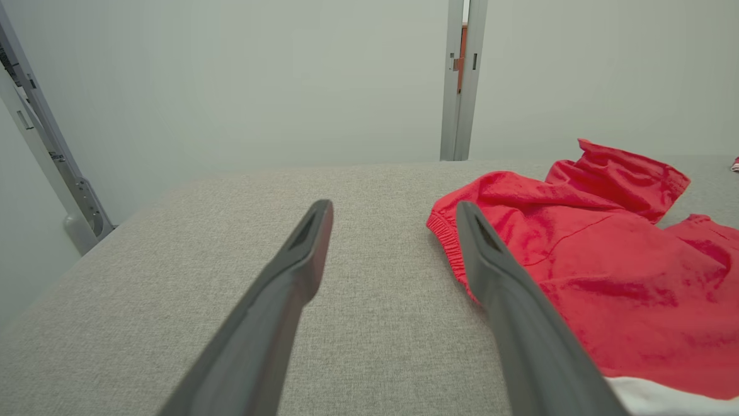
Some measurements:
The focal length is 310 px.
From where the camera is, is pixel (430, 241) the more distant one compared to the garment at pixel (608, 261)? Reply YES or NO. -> YES
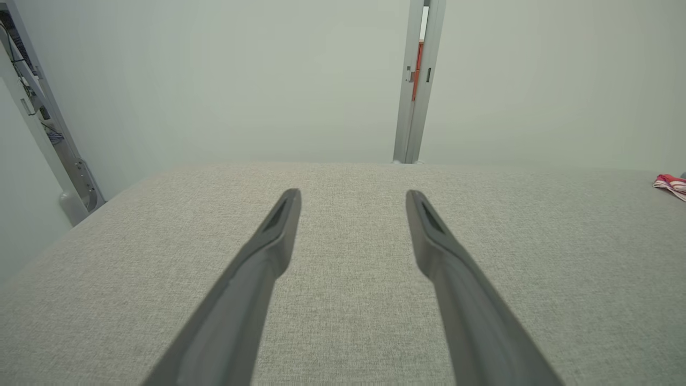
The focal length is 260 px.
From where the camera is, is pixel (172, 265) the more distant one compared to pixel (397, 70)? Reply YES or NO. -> NO
